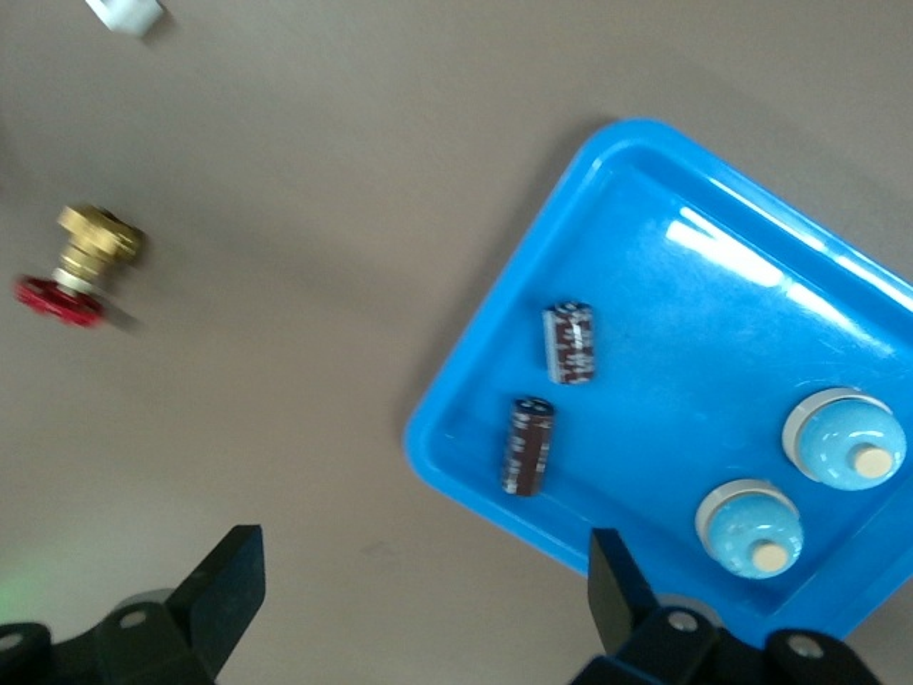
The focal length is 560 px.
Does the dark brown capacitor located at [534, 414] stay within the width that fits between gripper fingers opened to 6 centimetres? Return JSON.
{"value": true}
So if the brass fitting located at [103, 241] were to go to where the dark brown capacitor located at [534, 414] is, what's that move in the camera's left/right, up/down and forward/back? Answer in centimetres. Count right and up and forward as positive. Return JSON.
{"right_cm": 27.7, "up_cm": -11.1, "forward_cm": 0.0}
